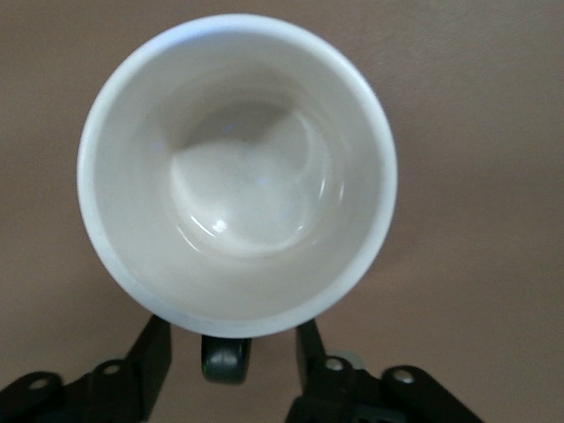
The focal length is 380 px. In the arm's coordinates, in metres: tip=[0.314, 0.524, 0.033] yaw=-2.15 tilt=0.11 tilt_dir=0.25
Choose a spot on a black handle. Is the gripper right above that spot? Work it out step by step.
Black handle: pixel (225, 360)
Spot straight below the gripper: (232, 328)
Offset right in the image ~ 0.001 m
Offset up in the image ~ -0.003 m
Image right, in the arm's axes = (cos(yaw), sin(yaw)) = (cos(-2.15), sin(-2.15)) = (-0.547, -0.837)
Image up, in the arm's axes = (-sin(yaw), cos(yaw)) = (0.837, -0.547)
Move = offset right * image right + offset up * image up = 0.001 * (-0.547, -0.837) + (-0.003) * (0.837, -0.547) = (-0.003, 0.001) m
Goal = tip + move = (0.314, 0.524) + (-0.003, 0.001) = (0.311, 0.525) m
Length of the move = sqrt((-0.003)**2 + 0.001**2) = 0.003 m
Lined up (within 0.02 m)? 0.003 < 0.02, so yes
